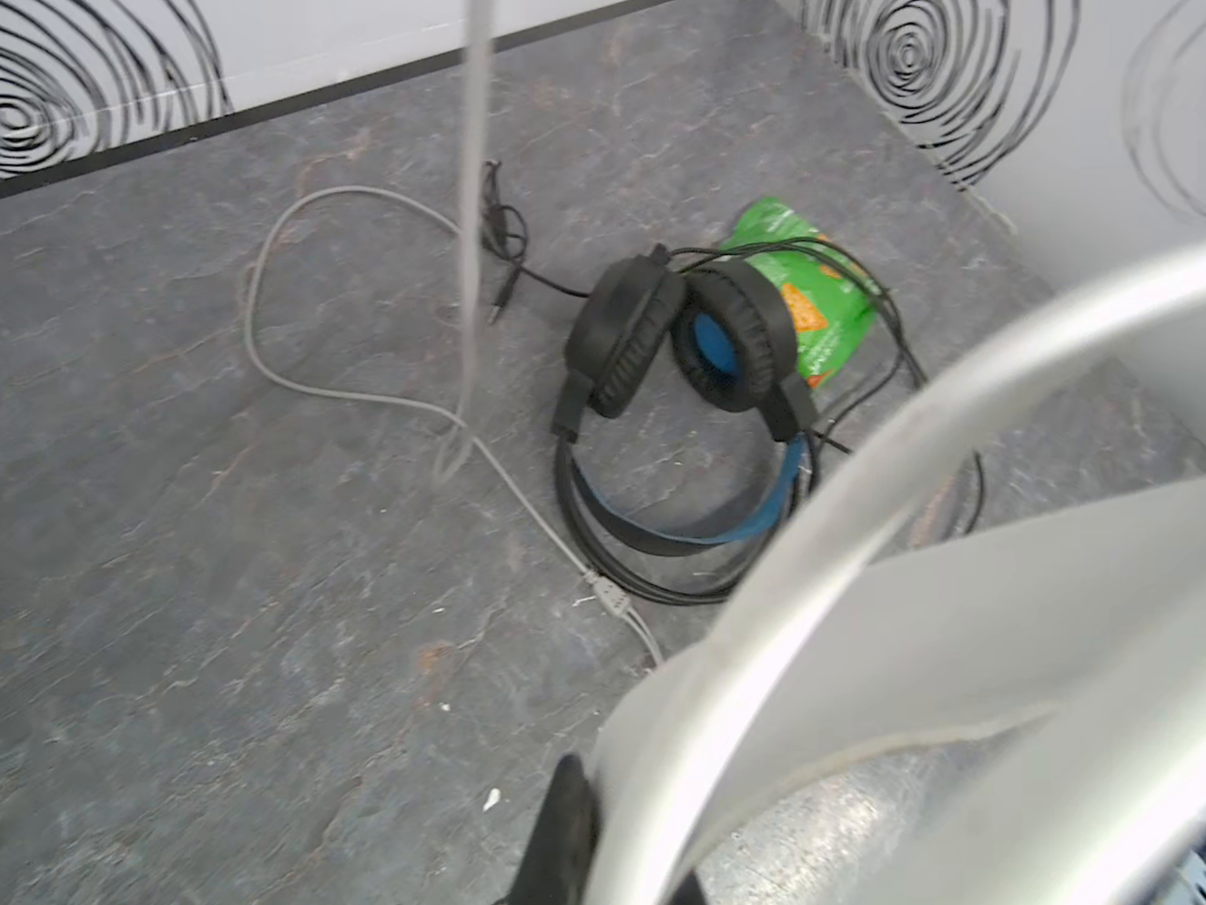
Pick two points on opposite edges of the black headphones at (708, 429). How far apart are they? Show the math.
Physical size ~ 17.9 cm
Edge pixels: (556, 403), (807, 447)
Apparent size = sqrt((807 - 556)**2 + (447 - 403)**2) = 255 px
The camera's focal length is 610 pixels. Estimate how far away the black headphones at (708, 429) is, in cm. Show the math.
Depth = focal length * physical size / apparent size = 610 * 17.9 / 255 = 42.8 cm
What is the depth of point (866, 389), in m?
0.497
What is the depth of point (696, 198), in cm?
55.6
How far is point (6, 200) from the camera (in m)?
0.444
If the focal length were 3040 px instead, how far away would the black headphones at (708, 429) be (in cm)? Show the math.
Depth = focal length * physical size / apparent size = 3040 * 17.9 / 255 = 213.4 cm
